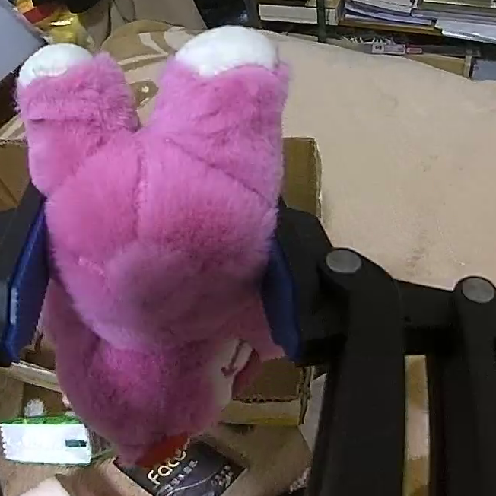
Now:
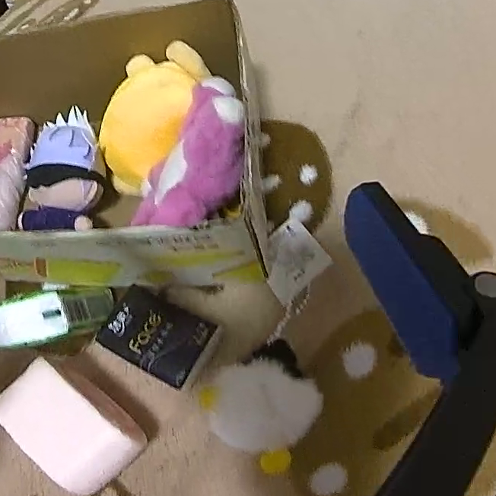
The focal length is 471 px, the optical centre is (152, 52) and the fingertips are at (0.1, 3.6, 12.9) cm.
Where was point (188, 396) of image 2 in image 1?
out of view
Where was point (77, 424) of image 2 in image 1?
out of view
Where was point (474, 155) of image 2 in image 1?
out of view
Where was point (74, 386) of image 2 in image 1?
out of view
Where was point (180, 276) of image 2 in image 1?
[213, 415]
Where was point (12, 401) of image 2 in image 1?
out of view
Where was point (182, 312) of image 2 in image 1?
[209, 450]
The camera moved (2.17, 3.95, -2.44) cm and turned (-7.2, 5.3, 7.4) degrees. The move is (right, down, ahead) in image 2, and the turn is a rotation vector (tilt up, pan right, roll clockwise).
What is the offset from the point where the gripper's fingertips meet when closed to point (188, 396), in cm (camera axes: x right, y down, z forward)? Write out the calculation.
Same point in image 1: out of view, so can't triangulate
Depth by eye ~ 21.6 cm
Right of the camera ~ 2.1 cm
Down from the camera ~ 19.8 cm
Offset = (right, down, depth) - fingertips = (2.1, 19.8, 21.6) - (0.1, 3.6, 12.9) = (2.0, 16.2, 8.7) cm
Is that point where the fingertips would close? no
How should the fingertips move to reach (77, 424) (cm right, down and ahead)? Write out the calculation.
Same point in image 1: out of view, so can't triangulate
Depth by eye ~ 18.1 cm
Right of the camera ~ -3.8 cm
Down from the camera ~ 18.9 cm
Offset = (right, down, depth) - fingertips = (-3.8, 18.9, 18.1) - (0.1, 3.6, 12.9) = (-3.9, 15.3, 5.2) cm
Is that point where the fingertips would close? no
